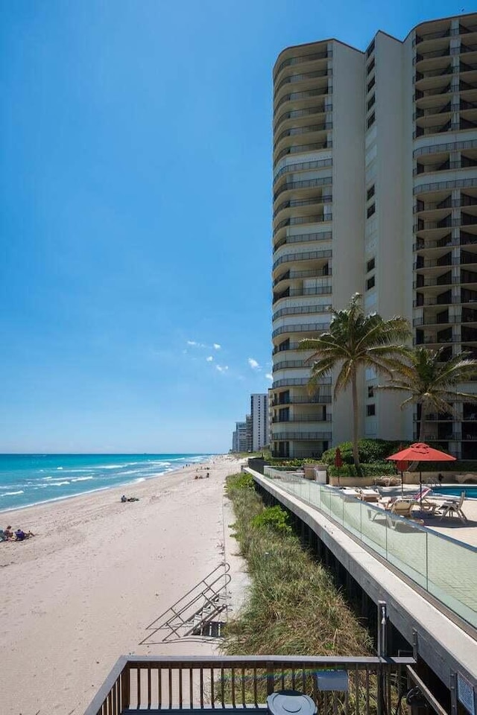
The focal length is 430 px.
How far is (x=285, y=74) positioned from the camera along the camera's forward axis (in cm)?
4756

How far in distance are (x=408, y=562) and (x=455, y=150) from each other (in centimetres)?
4479

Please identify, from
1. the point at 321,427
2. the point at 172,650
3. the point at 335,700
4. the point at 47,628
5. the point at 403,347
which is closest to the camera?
the point at 335,700

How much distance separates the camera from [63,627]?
1208cm

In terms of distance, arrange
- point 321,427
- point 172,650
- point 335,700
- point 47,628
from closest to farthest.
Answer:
point 335,700, point 172,650, point 47,628, point 321,427

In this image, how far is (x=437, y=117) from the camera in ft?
136

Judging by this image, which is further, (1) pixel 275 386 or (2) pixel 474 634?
(1) pixel 275 386

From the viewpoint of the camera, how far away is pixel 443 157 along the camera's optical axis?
137 ft

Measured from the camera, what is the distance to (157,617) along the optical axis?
489 inches

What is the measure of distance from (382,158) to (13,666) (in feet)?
154

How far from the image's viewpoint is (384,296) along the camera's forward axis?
41.4 m

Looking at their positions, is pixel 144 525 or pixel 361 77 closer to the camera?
pixel 144 525

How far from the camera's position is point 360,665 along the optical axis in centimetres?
489

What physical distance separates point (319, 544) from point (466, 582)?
8824 mm

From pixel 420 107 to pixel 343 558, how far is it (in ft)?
155

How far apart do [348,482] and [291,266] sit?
2705cm

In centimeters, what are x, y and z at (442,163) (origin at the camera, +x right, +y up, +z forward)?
(2010, 1914, 4228)

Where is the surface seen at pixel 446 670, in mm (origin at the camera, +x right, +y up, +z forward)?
(2388, -3605, 4934)

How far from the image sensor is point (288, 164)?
152 ft

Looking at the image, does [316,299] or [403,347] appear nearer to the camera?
[403,347]

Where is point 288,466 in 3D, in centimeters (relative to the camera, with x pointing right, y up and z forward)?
(357, -786, 3086)

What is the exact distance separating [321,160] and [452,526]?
41981 millimetres

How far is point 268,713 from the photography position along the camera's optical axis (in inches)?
186
